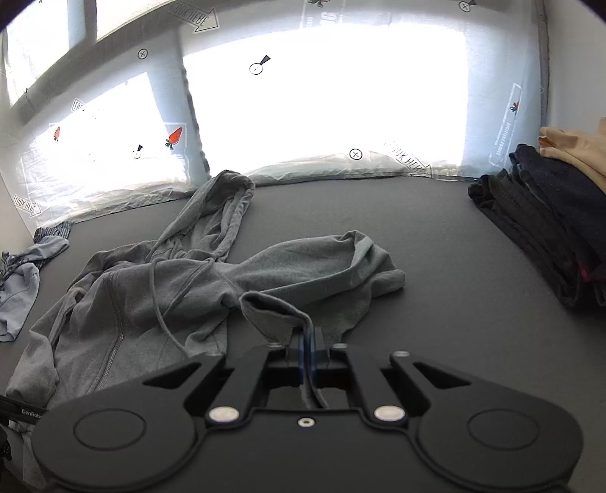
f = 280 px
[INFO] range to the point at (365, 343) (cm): 28.8
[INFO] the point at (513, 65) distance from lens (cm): 37.9
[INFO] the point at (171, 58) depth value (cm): 45.0
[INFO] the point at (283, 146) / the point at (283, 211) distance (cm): 18.2
